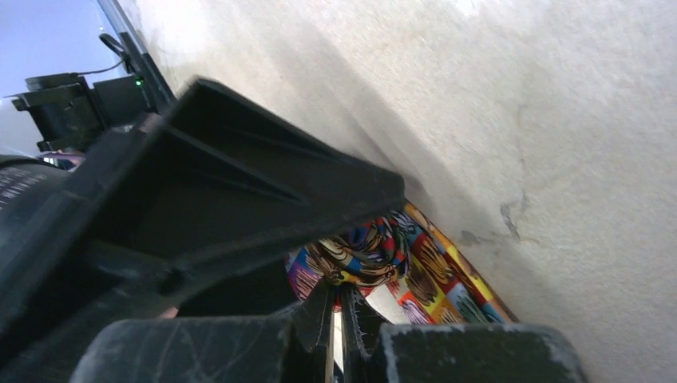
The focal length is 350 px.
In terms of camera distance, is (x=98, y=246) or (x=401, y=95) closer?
(x=98, y=246)

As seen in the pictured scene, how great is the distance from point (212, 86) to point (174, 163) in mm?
28

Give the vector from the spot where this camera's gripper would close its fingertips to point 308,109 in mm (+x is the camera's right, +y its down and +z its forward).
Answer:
(-16, -80, 32)

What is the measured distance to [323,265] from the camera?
134mm

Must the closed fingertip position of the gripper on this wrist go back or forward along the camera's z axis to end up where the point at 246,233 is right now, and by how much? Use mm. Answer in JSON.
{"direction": "back", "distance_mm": 45}

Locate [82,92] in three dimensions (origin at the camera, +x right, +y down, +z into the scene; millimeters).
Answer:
(-320, -127, 418)

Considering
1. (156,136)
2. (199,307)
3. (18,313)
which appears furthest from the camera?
(199,307)

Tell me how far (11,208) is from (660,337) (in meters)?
0.182

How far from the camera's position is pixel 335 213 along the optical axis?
11.2 cm

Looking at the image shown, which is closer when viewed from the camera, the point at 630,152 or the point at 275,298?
the point at 630,152

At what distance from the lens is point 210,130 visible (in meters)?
0.119

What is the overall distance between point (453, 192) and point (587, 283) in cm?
4.7

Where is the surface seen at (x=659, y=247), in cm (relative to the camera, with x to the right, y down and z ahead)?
(7.1, 1.2, 7.7)

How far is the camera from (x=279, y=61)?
183 millimetres

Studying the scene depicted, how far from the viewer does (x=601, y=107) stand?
0.076m

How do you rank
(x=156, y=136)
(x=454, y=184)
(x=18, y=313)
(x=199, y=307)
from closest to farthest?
(x=18, y=313) < (x=156, y=136) < (x=454, y=184) < (x=199, y=307)

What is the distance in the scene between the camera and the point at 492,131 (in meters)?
0.100

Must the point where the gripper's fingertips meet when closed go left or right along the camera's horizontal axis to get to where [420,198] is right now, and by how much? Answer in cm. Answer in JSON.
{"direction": "right", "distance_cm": 3.2}

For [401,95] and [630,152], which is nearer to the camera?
[630,152]

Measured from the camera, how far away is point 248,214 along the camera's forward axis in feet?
0.347

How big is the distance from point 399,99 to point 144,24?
42.2 centimetres

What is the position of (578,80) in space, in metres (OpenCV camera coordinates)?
(0.053, -0.026, 0.077)

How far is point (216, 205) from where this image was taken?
0.344 feet

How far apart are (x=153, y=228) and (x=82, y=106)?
431 mm

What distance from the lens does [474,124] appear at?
0.339 ft

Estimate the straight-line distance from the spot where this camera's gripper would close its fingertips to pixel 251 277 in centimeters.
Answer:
4.2
